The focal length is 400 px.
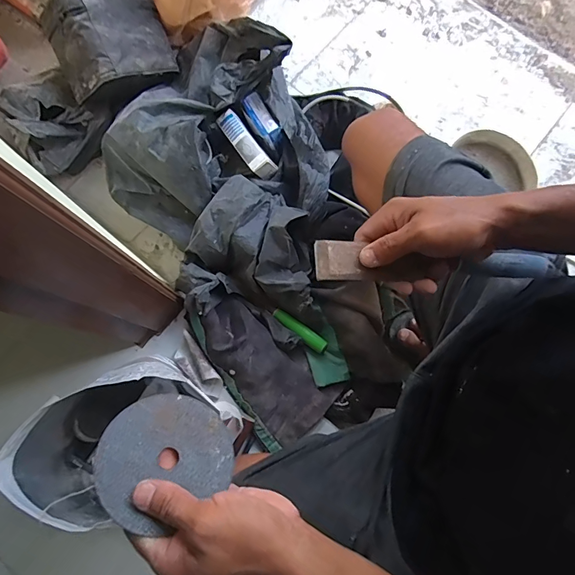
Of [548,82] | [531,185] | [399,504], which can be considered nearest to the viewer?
[399,504]

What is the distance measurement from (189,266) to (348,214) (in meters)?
0.303

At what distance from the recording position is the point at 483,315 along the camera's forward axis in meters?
0.452

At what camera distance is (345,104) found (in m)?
0.784

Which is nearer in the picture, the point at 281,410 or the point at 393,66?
the point at 281,410

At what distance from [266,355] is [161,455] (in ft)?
1.181

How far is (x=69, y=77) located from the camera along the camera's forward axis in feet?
2.300

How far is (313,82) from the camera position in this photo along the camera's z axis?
872 millimetres

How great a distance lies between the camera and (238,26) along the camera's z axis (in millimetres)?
684

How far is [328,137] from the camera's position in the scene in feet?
2.732

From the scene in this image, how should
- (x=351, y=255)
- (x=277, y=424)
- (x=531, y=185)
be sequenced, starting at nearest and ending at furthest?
1. (x=351, y=255)
2. (x=277, y=424)
3. (x=531, y=185)

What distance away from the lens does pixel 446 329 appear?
0.502 m

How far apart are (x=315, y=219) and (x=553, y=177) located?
1.716 ft

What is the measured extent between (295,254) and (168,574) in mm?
491

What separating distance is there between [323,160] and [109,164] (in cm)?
38.5

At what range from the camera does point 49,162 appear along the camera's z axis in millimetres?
719

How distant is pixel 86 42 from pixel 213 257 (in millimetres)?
399

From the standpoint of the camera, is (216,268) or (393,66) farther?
(393,66)

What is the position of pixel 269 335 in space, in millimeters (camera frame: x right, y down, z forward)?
(-30, 83, 682)

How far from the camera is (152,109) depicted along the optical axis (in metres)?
0.648

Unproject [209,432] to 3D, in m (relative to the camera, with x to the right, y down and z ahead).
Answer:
(-0.066, 0.122, 0.334)

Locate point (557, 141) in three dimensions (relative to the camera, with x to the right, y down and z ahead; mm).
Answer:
(575, -310, 843)

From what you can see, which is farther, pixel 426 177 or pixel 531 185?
pixel 531 185
